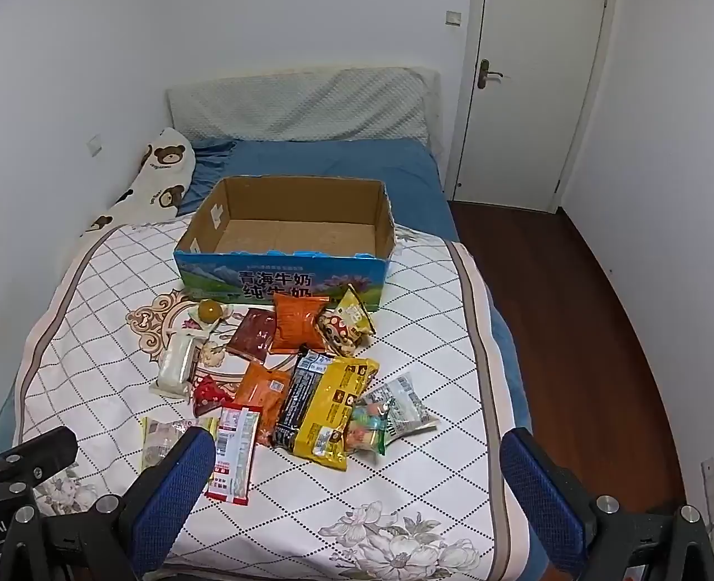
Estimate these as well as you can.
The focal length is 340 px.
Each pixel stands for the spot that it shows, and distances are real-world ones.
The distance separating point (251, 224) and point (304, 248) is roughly 6 inches.
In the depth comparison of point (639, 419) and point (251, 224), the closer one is point (251, 224).
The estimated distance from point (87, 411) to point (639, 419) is 76 inches.
